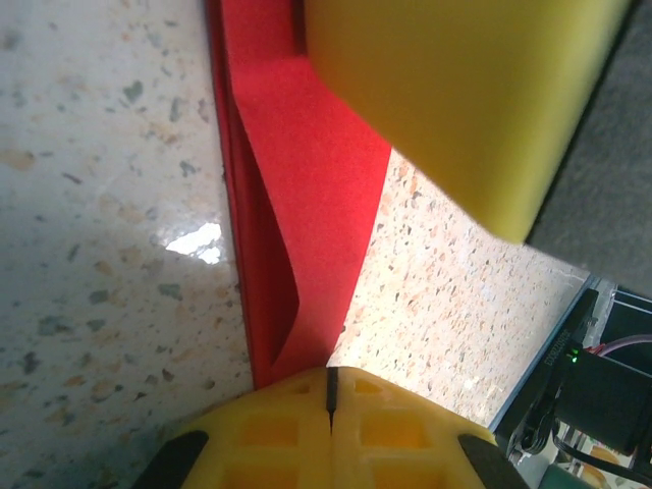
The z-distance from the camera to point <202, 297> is 0.063 meters.
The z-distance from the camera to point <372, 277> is 0.098 meters.
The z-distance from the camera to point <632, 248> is 0.042 meters.
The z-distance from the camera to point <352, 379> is 0.082 meters.
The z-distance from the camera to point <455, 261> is 0.132 meters.
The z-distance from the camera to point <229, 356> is 0.071 meters.
